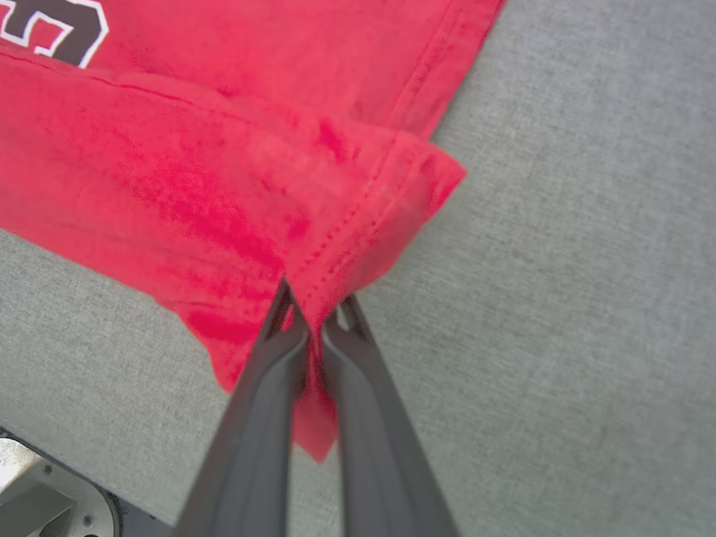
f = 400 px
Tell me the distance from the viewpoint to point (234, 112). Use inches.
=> Looks like 5.6 inches.
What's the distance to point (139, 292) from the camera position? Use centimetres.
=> Around 15.8 centimetres.
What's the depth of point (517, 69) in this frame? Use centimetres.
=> Roughly 15.7 centimetres from the viewpoint.
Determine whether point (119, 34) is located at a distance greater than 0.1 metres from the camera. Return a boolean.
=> true
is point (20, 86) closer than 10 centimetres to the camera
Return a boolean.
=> false
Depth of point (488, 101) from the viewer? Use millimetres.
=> 156 millimetres or so.
